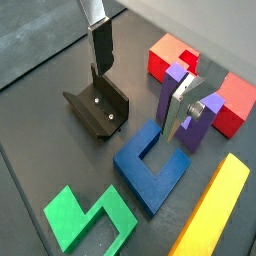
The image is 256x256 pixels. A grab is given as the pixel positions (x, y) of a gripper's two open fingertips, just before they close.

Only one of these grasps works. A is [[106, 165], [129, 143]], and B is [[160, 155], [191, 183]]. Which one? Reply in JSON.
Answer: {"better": "B", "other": "finger_hits_object"}

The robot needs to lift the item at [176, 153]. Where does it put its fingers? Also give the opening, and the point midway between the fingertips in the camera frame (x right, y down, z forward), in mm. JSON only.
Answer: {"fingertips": [[124, 137], [150, 165]], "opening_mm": 69, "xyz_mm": [24, 34, 312]}

